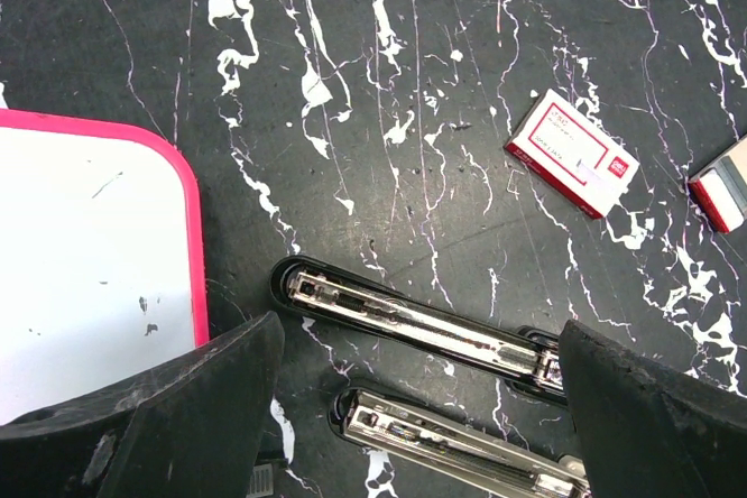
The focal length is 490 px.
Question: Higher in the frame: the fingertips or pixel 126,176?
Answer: Pixel 126,176.

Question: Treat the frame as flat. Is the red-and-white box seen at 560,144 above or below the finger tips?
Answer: Above.

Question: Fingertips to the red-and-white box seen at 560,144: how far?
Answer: Approx. 165 mm.

